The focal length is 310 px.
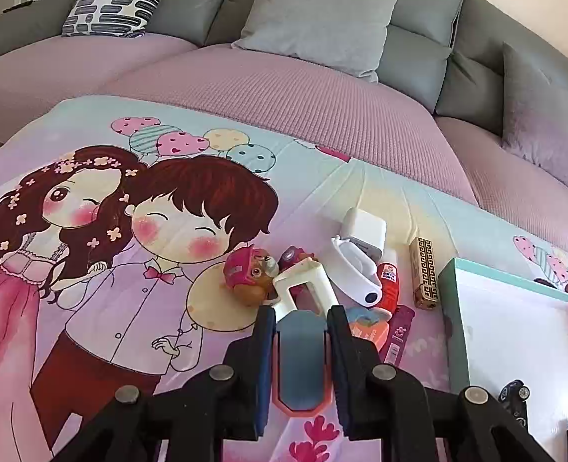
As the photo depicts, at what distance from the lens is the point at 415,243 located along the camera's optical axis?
0.301 m

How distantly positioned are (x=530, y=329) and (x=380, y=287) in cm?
21.3

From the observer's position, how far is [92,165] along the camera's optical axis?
0.918ft

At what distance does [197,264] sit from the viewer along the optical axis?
0.242m

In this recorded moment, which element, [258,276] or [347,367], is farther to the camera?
[258,276]

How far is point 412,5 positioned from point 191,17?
2.413 feet

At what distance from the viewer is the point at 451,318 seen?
0.231m

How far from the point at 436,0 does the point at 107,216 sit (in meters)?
1.126

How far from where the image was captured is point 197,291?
0.738 ft

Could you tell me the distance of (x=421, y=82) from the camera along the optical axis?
82.4cm

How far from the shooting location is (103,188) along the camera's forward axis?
0.861ft

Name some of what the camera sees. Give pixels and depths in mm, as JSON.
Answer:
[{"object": "orange-and-blue toy", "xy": [302, 358], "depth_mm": 107}]

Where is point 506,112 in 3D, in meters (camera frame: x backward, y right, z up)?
(-0.708, 0.679, 0.372)

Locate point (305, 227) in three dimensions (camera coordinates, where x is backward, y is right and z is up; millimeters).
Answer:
(-292, 20, 4)

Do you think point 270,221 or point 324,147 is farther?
point 324,147

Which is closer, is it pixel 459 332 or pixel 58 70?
pixel 459 332

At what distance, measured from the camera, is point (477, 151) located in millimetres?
649

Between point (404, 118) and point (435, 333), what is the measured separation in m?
0.528
